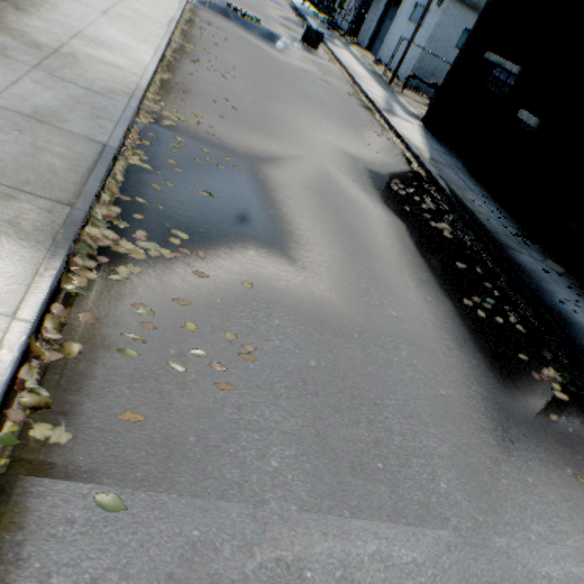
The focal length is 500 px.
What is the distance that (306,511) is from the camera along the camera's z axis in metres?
3.63

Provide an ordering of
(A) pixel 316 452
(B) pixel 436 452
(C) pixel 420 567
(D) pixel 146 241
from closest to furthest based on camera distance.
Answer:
(C) pixel 420 567
(A) pixel 316 452
(B) pixel 436 452
(D) pixel 146 241

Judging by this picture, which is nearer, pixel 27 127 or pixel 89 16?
pixel 27 127

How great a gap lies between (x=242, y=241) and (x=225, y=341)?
2153mm

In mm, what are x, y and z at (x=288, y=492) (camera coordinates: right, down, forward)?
(-22, 1544, 3701)

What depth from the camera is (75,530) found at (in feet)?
9.49

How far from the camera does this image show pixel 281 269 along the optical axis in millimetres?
6531

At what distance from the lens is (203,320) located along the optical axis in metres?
5.00

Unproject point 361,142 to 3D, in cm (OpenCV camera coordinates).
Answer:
(201, -413, 1446)

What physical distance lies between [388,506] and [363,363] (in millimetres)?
1847

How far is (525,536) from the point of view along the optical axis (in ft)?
14.2

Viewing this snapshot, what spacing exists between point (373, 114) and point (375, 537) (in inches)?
695

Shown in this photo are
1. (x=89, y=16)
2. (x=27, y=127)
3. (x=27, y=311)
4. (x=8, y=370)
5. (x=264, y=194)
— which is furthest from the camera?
(x=89, y=16)

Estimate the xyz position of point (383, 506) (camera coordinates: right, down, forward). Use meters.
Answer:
(0.76, 1.78, 3.95)

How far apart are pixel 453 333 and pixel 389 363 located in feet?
5.95

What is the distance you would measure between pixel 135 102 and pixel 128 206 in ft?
10.6

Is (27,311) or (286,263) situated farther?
(286,263)

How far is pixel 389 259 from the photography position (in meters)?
8.33

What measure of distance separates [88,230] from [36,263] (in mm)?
1052

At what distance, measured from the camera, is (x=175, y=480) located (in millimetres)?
3420

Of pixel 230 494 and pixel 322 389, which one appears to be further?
pixel 322 389

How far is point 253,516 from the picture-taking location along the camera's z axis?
3422mm

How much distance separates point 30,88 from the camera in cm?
731
